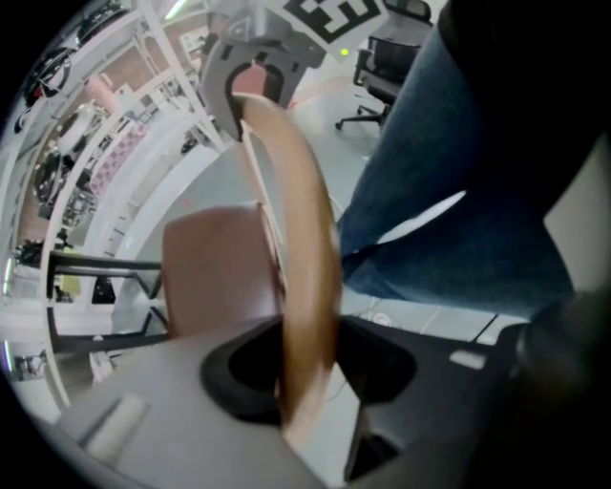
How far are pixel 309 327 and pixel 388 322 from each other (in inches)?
31.31

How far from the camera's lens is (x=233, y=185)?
0.846 metres

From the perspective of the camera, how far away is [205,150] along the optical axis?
3.560ft

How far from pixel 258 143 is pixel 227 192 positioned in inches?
17.34

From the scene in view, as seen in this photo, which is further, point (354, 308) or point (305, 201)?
point (354, 308)

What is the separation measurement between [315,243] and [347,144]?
44.90 inches

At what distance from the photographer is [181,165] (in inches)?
41.48

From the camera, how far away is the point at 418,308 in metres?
0.646

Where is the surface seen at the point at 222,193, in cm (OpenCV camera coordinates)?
(-54.8, -33.7, 83.7)

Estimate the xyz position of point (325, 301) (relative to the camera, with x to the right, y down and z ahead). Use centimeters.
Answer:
(0.9, 2.8, 6.7)

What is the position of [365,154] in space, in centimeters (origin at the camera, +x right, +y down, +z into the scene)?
(41.9, -64.6, 88.4)

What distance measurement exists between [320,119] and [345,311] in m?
1.406

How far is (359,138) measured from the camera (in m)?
0.924

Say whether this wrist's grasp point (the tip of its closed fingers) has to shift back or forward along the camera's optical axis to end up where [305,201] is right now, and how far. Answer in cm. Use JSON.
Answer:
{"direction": "back", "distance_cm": 3.5}

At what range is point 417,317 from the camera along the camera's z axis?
0.632 meters

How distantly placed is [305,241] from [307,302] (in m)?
0.030

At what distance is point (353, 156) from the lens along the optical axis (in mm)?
876

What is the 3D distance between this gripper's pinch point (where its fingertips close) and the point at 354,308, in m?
0.659

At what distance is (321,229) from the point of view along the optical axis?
72mm

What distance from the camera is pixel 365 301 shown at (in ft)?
2.202

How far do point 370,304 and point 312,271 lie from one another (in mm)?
740
